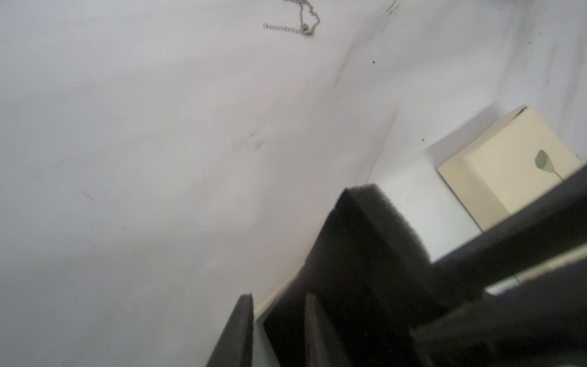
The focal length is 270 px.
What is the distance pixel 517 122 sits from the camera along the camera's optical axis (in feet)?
0.624

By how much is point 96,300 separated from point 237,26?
0.577 feet

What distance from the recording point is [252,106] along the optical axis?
16.8 centimetres

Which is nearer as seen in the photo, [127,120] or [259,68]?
[127,120]

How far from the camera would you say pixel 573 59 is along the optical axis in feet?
0.912

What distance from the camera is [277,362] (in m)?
0.129

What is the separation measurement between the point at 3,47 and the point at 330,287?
0.212 metres

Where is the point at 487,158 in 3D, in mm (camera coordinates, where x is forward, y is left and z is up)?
(174, -122, 16)

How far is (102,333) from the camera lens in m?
0.115

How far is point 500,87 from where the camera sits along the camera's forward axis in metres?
0.234

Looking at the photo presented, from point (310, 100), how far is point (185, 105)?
81 millimetres

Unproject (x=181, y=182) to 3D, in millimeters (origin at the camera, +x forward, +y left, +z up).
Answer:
(142, 61, 1)

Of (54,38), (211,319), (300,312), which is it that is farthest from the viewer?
(54,38)

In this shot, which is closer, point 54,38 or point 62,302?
point 62,302

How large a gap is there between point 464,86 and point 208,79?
0.673 feet

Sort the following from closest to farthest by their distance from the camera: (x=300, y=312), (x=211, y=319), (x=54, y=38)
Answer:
(x=300, y=312) < (x=211, y=319) < (x=54, y=38)

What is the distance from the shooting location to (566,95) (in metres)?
0.254

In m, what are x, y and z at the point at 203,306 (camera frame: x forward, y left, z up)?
(0.128, 0.042, -0.053)

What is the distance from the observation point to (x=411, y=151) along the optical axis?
0.616 feet

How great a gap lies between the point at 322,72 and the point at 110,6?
15.0cm

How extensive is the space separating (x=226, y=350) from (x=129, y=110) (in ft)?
0.439

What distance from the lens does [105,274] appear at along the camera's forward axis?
122 mm

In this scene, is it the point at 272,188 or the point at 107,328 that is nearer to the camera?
the point at 107,328
